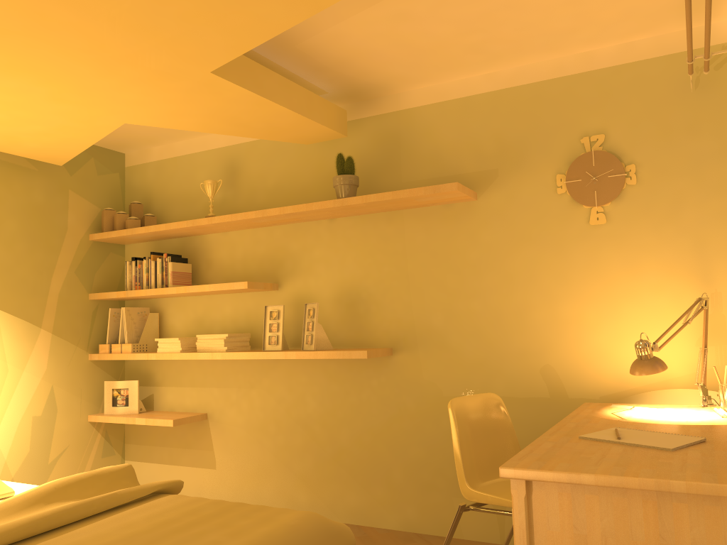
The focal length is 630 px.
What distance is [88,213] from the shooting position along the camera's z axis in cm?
424

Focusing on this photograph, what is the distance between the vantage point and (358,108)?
366 cm

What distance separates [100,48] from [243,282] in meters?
1.57

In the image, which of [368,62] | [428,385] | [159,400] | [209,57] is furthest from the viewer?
[159,400]

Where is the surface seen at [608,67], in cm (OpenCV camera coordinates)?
(118, -98, 302)

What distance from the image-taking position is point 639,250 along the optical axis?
2.91 meters

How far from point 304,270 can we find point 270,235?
34 cm

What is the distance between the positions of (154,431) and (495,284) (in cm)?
254

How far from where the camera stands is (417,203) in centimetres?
331

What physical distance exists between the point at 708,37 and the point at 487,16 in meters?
0.86

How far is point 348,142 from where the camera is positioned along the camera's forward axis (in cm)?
368

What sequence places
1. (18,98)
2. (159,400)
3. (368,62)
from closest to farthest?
(18,98)
(368,62)
(159,400)

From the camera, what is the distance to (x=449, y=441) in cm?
328

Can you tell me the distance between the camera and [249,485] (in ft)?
12.7

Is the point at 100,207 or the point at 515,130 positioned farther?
the point at 100,207

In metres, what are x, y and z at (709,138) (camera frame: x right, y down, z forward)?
(1.54, -0.59, 2.80)

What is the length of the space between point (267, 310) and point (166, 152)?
1.48 m

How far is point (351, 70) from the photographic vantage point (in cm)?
321

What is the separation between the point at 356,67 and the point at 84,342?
254 cm

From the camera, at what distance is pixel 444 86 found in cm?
341

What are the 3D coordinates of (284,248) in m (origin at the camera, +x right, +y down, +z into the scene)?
(-0.48, -0.15, 3.85)

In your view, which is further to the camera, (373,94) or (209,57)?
(373,94)

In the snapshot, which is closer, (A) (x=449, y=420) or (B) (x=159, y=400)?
(A) (x=449, y=420)
